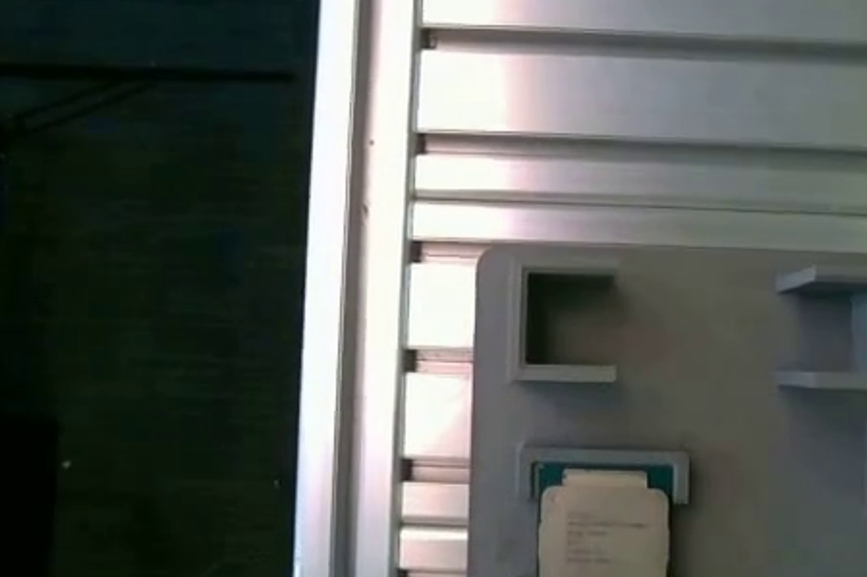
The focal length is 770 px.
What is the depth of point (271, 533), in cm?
110.0
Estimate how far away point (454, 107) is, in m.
0.283
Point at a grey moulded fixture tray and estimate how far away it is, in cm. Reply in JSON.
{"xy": [858, 309], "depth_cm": 26.8}
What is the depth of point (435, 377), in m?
0.279
